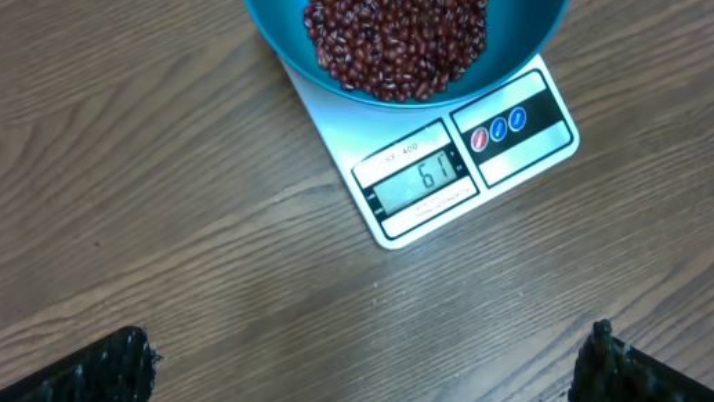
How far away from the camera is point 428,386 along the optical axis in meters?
0.296

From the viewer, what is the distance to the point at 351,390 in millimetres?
297

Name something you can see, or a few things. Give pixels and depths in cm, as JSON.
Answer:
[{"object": "scale", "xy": [466, 166], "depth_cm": 29.0}, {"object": "blue bowl", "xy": [535, 15], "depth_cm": 23.7}, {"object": "beans", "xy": [398, 15], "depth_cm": 27.1}]

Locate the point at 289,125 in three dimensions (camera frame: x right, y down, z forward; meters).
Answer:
(-0.047, -0.053, 0.313)

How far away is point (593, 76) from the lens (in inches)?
12.21

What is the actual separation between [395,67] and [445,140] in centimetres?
5.8

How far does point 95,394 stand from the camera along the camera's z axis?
80 millimetres

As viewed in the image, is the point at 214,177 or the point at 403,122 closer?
the point at 403,122

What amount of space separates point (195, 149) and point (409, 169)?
148mm

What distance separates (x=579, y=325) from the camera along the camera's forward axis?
297 millimetres

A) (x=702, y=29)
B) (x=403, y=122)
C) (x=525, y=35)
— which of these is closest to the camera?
(x=525, y=35)

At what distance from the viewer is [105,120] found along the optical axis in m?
0.317

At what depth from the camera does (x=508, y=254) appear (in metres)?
0.301

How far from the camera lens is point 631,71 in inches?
12.19

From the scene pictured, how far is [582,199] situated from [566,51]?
0.348 ft

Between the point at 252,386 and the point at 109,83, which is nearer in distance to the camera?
the point at 252,386

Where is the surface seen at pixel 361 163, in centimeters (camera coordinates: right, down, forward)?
(0.3, -2.4, 28.9)

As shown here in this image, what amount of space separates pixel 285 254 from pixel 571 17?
263 millimetres
